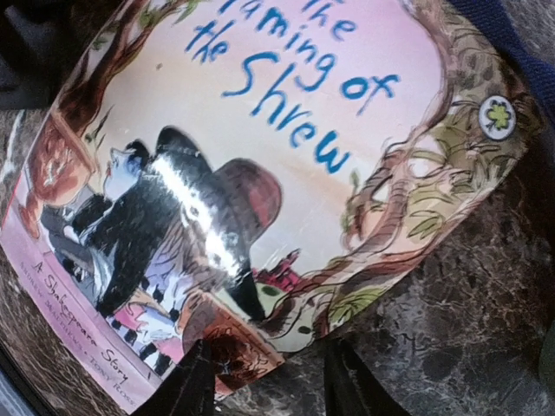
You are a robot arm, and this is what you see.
### Along the viewing direction, how far away is the surface at (276, 110), in cm? Number only.
8.3

### Depth order question: does the surface at (492, 20) come after the surface at (100, 87) going away from the camera? True or false?
false

### Can you tell how far the surface at (264, 188) is from the camera, in cm? Number only.
8.7

### Quick one: depth of the surface at (94, 105), in cm? Number only.
9.4

### What's the length of the vector from the surface at (264, 188) to the surface at (328, 302), in cm? Number only.
4.1

### Say the depth of the surface at (328, 302). Answer in cm. Number only.
8.9

